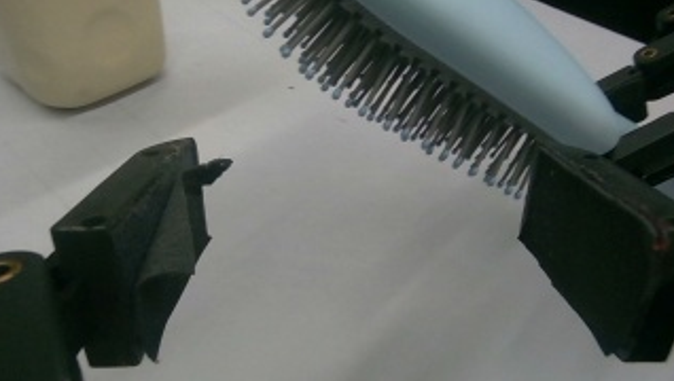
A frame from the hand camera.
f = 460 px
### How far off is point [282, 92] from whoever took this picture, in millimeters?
It's about 305 mm away.

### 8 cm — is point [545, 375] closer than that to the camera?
no

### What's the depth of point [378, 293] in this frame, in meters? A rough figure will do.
Roughly 0.21 m.

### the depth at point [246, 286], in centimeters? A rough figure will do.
Close to 20 cm.

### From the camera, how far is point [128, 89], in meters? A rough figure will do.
Roughly 0.28 m.

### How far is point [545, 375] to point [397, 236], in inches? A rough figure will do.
Around 4 in.

